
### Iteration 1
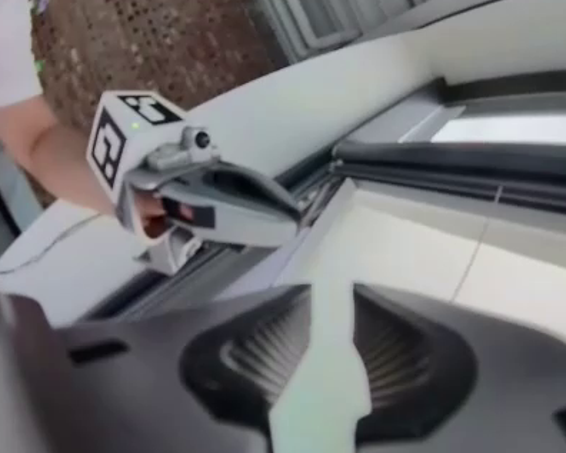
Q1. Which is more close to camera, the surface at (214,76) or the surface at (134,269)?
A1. Going with the surface at (134,269).

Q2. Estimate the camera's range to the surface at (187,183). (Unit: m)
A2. It's roughly 0.157 metres from the lens.

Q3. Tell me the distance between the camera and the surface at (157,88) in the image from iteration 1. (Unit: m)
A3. Roughly 1.255 metres from the viewpoint.

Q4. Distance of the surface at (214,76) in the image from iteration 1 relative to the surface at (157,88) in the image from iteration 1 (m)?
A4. About 0.412 metres.


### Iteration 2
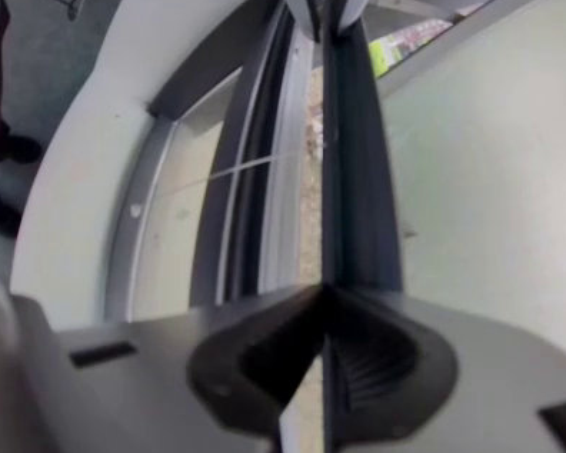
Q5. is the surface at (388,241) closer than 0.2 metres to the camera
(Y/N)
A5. Y.

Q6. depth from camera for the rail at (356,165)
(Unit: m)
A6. It's about 0.125 metres away.

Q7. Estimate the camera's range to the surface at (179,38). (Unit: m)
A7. 0.442 metres from the camera.

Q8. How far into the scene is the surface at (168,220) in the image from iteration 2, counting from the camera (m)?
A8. The depth is 0.752 metres.

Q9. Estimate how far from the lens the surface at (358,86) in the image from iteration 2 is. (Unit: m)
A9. Around 0.126 metres.

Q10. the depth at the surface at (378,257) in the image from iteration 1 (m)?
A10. It's 0.418 metres away.

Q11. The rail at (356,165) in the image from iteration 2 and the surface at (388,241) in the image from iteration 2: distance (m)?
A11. That's roughly 0.052 metres.

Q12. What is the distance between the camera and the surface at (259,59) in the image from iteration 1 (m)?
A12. Roughly 1.405 metres.

